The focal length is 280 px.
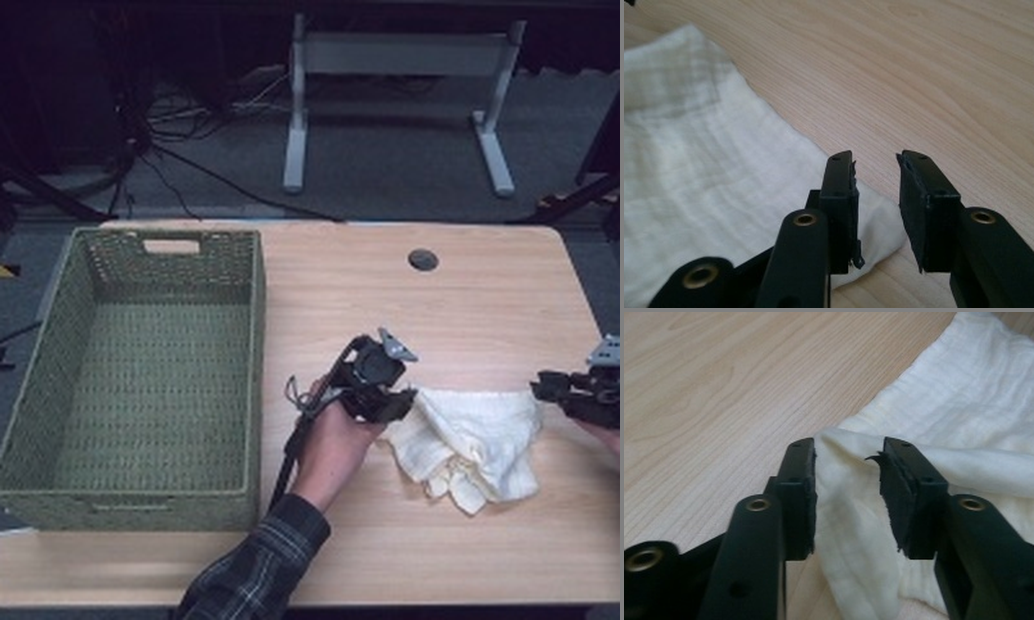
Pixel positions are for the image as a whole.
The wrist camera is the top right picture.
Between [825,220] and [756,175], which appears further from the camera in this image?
[756,175]

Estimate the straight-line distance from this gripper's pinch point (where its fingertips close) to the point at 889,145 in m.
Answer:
0.059

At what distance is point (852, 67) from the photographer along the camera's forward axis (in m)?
0.206

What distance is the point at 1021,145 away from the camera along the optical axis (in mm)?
157

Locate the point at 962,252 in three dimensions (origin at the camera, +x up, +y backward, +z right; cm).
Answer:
(-2.4, -6.5, 3.3)

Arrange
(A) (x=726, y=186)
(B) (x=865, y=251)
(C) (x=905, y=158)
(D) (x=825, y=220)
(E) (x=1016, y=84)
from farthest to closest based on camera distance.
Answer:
(E) (x=1016, y=84), (A) (x=726, y=186), (B) (x=865, y=251), (C) (x=905, y=158), (D) (x=825, y=220)

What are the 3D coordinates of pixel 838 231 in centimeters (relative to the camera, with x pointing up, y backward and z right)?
(-2.0, -7.2, 0.3)

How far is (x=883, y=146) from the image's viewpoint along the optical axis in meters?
0.166

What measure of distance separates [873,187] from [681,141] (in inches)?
4.79

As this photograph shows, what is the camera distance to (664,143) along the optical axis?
182 mm

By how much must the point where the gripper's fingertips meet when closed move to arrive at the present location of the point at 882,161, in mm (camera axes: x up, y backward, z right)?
(2, -49, 13)

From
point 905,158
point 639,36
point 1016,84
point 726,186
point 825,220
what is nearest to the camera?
point 825,220

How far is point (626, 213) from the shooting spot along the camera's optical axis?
15.6 cm

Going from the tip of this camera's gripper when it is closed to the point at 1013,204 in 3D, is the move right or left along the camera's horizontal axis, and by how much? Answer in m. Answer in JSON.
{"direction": "right", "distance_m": 0.079}

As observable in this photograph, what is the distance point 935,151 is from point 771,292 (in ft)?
0.445

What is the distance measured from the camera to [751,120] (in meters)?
0.186

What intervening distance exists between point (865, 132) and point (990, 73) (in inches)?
4.19

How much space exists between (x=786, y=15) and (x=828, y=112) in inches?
4.79

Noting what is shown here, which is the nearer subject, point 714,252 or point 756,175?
point 714,252

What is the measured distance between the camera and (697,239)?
5.72 inches

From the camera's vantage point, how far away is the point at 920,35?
22.1 cm

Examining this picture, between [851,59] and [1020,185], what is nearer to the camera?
[1020,185]

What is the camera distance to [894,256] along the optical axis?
131 mm

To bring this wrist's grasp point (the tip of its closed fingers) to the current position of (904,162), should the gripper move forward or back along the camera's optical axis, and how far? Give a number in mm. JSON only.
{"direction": "back", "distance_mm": 20}

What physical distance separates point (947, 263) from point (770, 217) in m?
0.098

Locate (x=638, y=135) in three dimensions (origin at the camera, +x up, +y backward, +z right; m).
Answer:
(0.012, -0.184, -0.119)
